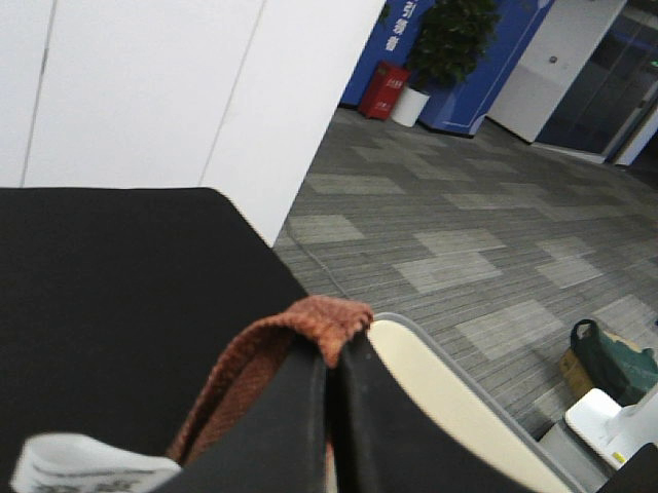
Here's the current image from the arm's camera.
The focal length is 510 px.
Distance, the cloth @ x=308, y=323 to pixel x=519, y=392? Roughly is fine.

2.5 metres

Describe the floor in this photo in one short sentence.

The floor is covered in grey carpet tiles in lighter and darker shades.

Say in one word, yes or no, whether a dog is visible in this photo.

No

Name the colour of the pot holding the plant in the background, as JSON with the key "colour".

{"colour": "white"}

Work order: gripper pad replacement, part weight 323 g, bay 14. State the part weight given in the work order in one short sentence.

The part weight is 323 g.

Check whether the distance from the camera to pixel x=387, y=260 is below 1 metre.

nope

